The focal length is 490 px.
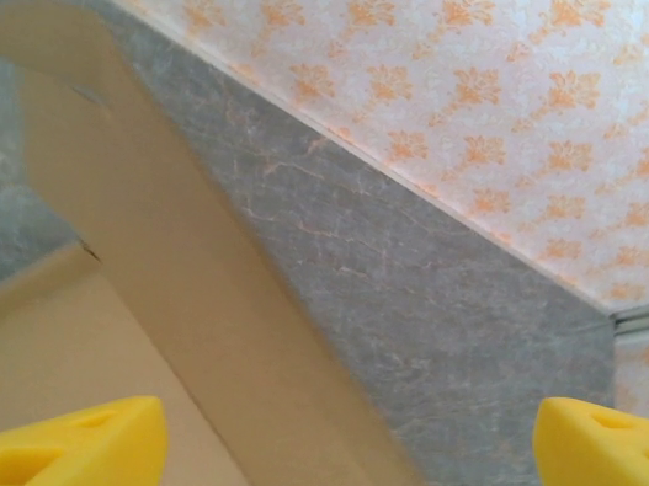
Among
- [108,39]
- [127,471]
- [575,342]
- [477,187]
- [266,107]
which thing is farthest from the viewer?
[575,342]

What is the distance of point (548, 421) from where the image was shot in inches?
3.42

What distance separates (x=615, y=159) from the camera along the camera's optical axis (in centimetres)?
53.0

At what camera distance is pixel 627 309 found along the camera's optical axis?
760 millimetres

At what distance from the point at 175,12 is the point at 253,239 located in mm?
273

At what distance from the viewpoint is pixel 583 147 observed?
53.0cm

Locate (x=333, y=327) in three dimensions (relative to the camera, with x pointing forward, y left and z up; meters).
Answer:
(0.515, -0.010, -0.090)

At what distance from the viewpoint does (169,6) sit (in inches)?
21.29

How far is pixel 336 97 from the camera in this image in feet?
1.897

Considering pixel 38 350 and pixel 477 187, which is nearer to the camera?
pixel 38 350

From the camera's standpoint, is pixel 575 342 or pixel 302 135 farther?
pixel 575 342

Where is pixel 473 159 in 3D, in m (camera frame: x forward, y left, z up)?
(0.596, -0.186, 0.104)

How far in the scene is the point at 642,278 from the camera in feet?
2.265

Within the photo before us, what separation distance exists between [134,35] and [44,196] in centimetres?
21.0

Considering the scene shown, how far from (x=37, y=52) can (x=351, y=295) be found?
0.394m

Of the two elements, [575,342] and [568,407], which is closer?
[568,407]

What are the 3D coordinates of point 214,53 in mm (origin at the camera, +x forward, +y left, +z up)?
(568, 127, 221)

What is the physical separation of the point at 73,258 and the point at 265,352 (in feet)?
0.624

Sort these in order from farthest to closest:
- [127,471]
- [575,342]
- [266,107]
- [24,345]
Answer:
[575,342] → [266,107] → [24,345] → [127,471]

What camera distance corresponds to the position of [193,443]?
0.413 m

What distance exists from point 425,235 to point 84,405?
41.9cm

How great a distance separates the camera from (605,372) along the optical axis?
69.8cm

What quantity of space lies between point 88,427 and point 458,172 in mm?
595
